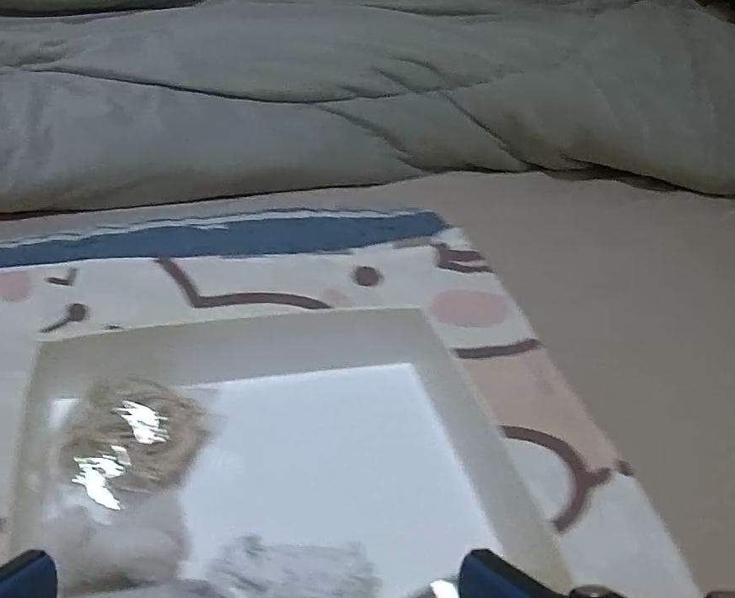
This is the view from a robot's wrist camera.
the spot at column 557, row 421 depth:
16.3 inches
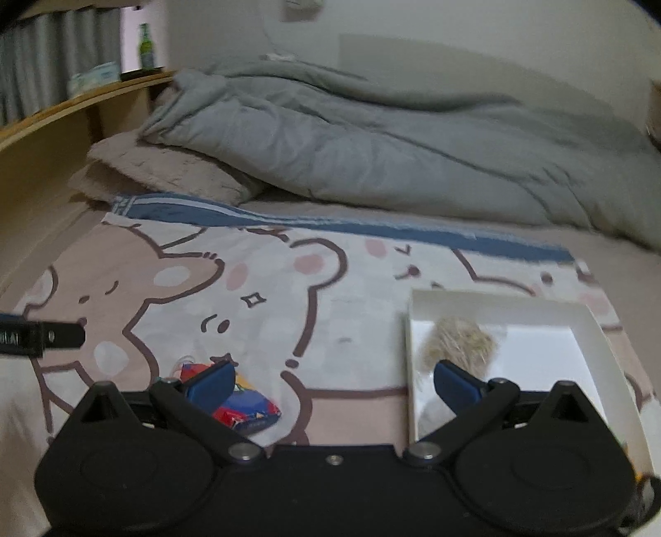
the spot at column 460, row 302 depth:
14.0 inches
